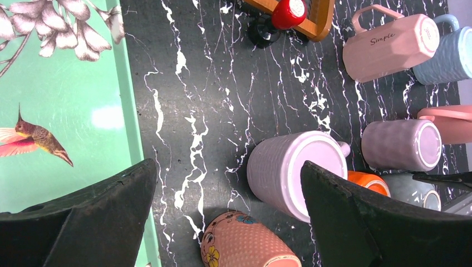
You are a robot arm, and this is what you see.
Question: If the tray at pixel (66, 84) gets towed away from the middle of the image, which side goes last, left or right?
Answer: right

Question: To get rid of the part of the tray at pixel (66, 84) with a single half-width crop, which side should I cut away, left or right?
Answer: left

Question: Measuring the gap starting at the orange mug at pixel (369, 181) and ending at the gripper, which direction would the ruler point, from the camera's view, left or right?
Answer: left

